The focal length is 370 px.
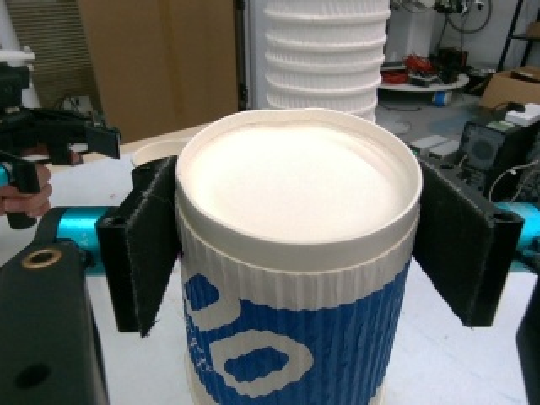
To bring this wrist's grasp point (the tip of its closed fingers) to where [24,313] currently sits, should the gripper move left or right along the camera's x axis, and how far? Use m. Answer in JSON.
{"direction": "left", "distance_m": 0.043}

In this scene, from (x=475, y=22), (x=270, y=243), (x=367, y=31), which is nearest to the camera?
(x=270, y=243)

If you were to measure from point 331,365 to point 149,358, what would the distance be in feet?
0.816

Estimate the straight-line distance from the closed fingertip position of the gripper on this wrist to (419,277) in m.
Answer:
0.297

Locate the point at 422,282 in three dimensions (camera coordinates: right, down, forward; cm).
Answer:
(14.8, 7.8, 35.9)

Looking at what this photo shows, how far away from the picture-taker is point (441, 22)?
10.030ft

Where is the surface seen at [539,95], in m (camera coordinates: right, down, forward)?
(1.521, -0.606, 2.084)

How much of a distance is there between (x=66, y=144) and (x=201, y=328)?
0.310 meters

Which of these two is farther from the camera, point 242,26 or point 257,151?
point 242,26

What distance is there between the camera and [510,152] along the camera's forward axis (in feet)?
4.776

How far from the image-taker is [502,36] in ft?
9.218

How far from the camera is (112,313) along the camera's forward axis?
33.0cm

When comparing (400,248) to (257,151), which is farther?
(257,151)

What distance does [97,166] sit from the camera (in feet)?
1.890

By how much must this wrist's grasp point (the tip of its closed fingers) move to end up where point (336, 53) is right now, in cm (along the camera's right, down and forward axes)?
(3.1, -9.1, 9.4)

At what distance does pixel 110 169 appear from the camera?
568 mm

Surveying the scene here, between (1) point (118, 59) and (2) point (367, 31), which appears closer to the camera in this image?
(2) point (367, 31)

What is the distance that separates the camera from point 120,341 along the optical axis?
30.5 centimetres

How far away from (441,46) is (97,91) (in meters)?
2.807

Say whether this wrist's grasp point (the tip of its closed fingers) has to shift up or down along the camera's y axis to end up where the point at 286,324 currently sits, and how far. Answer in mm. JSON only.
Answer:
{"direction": "down", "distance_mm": 20}

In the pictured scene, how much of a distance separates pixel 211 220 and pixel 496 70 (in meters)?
3.320

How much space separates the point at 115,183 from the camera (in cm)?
53.1

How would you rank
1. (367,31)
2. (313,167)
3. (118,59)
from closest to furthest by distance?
(313,167)
(367,31)
(118,59)

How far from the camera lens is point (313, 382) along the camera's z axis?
0.292ft

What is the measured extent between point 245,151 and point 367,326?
0.055m

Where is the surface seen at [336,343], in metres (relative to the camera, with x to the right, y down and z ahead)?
(0.015, 0.032, 0.084)

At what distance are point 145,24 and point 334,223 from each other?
2.008 m
